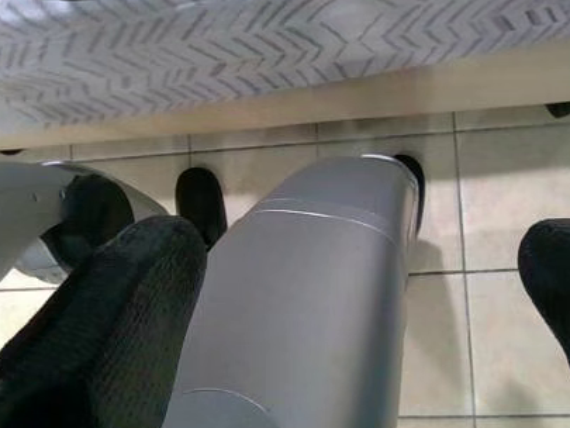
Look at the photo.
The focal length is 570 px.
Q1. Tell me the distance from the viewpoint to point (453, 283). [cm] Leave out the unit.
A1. 70.7

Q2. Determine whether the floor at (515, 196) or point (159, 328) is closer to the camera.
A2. point (159, 328)

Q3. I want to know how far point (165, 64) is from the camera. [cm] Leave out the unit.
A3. 43.5

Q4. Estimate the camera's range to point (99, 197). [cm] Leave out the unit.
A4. 43.4

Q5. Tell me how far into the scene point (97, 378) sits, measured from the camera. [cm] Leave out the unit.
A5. 6.3

